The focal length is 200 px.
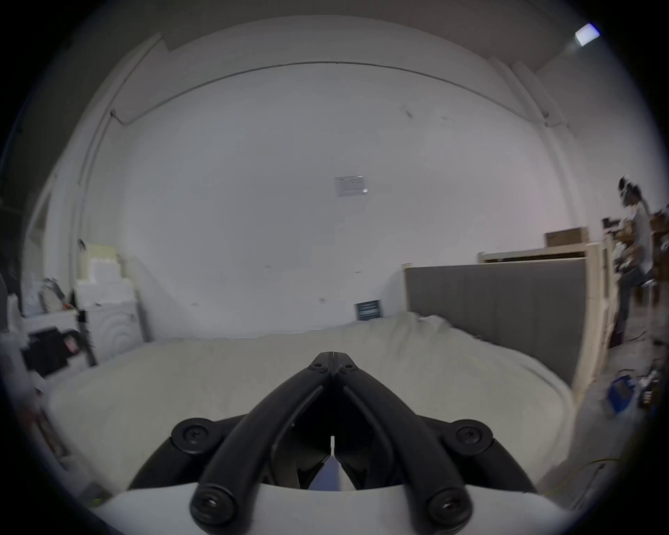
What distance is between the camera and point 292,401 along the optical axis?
0.203ft

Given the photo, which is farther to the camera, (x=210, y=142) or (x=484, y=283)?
(x=210, y=142)

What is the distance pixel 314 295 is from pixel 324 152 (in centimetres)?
109.2

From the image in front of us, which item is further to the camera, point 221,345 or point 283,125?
point 283,125

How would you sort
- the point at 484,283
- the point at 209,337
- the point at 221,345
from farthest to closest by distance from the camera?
1. the point at 209,337
2. the point at 221,345
3. the point at 484,283

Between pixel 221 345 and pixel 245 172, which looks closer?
pixel 221 345

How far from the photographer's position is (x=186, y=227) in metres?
1.265

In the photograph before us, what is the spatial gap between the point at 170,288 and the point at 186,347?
1.847ft

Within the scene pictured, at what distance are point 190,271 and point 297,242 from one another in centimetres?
88.0

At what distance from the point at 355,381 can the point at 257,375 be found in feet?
2.487

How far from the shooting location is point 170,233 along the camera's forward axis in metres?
1.248

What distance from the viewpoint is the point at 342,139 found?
1.396m

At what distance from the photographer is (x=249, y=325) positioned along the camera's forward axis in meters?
1.291

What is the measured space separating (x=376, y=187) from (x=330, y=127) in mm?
663

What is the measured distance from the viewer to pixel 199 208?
1279 millimetres

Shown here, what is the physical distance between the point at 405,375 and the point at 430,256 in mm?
1128

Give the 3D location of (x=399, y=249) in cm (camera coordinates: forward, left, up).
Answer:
(141.1, -47.7, 13.9)

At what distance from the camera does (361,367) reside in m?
0.643

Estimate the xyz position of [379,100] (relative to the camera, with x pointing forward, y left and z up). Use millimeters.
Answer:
(1445, -434, 1628)

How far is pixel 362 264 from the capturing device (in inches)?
54.37

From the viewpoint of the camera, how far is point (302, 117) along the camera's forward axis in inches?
53.93

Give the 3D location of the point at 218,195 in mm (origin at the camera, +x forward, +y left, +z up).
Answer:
(1297, 897, 557)

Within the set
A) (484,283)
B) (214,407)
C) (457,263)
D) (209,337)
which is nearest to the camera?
(214,407)
